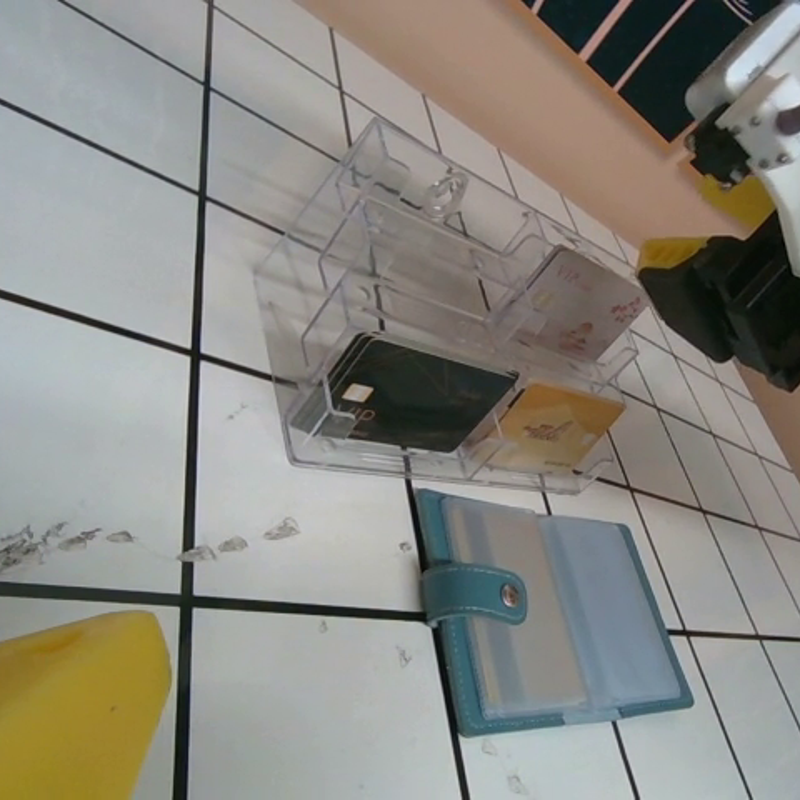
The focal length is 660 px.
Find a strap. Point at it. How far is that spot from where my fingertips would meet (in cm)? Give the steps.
Where the fingertips would meet: pixel (491, 644), depth ≈ 9.4 cm
Strap: pixel (457, 590), depth ≈ 25.8 cm
Forward = object depth - fingertip depth = 25.8 - 9.4 = 16.4 cm
Right of the fingertips ≈ -1.1 cm
Down from the fingertips ≈ 3.9 cm
Total distance = √(forward² + right² + down²) = √(16.4² + (-1.1)² + 3.9²) = 16.9 cm
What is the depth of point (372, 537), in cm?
26.8
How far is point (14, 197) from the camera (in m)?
0.240
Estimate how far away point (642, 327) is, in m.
0.670
